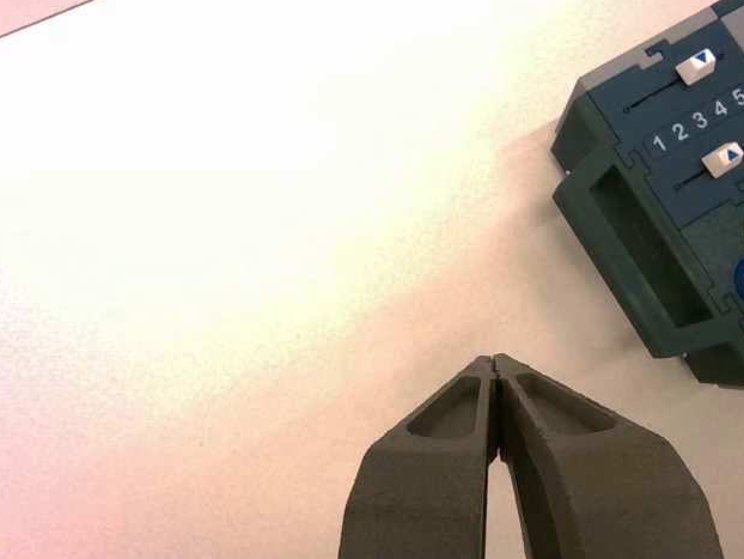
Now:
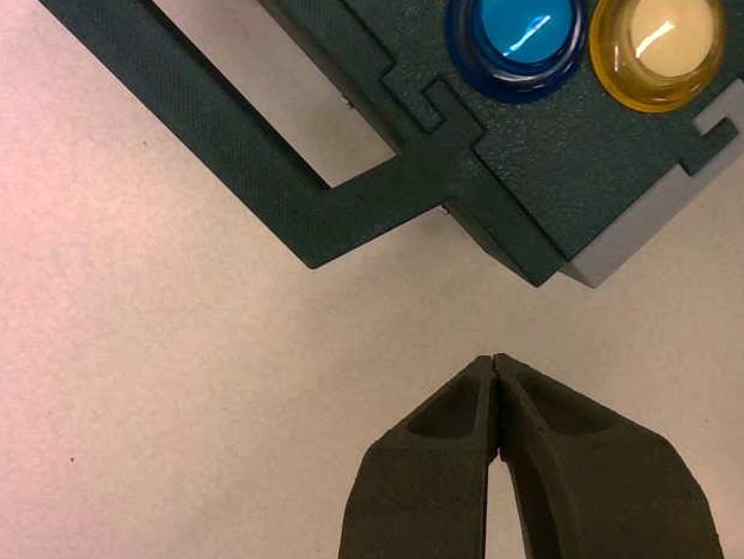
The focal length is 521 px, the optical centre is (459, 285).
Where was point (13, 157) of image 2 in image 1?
[467, 286]
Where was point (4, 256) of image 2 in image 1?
[446, 332]
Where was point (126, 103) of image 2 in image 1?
[526, 271]
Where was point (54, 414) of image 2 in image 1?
hidden
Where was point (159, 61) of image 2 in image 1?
[626, 268]
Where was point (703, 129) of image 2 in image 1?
out of view
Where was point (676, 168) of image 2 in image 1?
out of view
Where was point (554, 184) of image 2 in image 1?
out of view
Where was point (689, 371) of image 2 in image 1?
out of view
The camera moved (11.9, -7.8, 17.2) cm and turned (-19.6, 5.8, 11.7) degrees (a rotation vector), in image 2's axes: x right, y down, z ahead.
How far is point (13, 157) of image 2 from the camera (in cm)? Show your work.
Same point in image 1: (467, 286)
Lens distortion: small
With the camera's turn undone = (467, 286) rotated by (19.6, -5.8, -11.7) degrees = (394, 105)
Parallax in x = 394 - 13 = 381 px
Pixels from centre = 394 - 459 = -65 px
Depth = (focal length · move right - pixels from centre · move ahead) / parallax = (521 · 11.9 - (-65) · 17.2) / 381 = (6199.9 - (-1118)) / 381 = 7317.9 / 381 = 19.2 cm
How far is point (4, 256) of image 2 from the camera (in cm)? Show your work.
Same point in image 1: (446, 332)
Lens distortion: small
With the camera's turn undone = (446, 332) rotated by (19.6, -5.8, -11.7) degrees = (383, 159)
Parallax in x = 383 - 4 = 379 px
Pixels from centre = 383 - 459 = -76 px
Depth = (focal length · move right - pixels from centre · move ahead) / parallax = (521 · 11.9 - (-76) · 17.2) / 379 = (6199.9 - (-1307.2)) / 379 = 7507.1 / 379 = 19.8 cm
